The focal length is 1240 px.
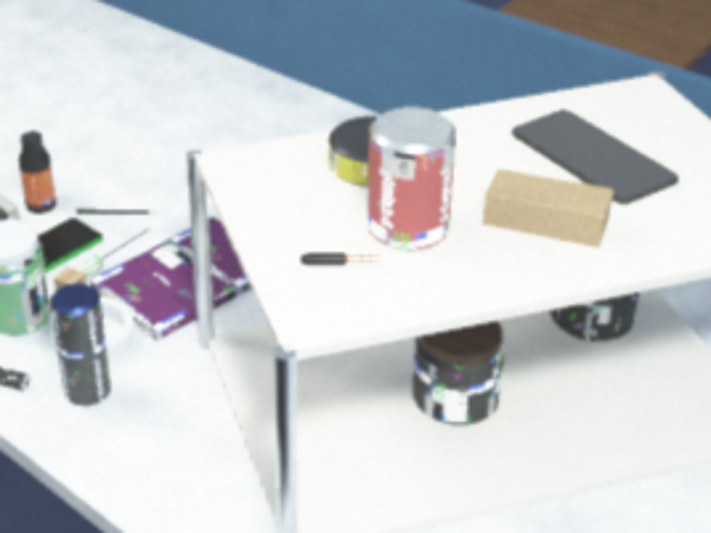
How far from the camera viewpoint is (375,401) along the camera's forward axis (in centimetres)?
132.7

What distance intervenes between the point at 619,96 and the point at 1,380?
2.389 feet

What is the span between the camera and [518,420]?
1313 mm

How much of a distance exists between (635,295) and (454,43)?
1.513ft

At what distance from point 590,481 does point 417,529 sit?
0.176 metres

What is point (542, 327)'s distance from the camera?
1.431m

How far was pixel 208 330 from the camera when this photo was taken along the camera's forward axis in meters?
1.384

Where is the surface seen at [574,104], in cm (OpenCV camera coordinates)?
(22.7, -17.1, 134.3)

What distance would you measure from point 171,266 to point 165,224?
0.111 metres

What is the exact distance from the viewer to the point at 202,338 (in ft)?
4.561

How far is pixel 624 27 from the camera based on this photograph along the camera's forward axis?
277.6 cm

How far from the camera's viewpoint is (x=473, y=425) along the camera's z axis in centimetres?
130.4

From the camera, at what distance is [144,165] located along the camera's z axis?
5.588 feet

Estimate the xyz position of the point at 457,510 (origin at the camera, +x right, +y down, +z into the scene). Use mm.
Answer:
(94, 229, 1213)
